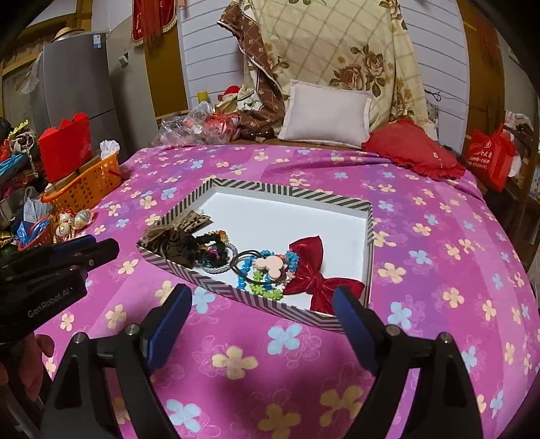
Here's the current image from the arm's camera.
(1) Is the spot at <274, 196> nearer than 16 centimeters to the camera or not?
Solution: no
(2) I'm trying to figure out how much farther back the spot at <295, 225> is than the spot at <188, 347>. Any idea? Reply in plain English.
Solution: Approximately 14.5 centimeters.
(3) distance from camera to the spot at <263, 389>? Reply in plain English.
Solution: Its depth is about 15.5 centimeters.
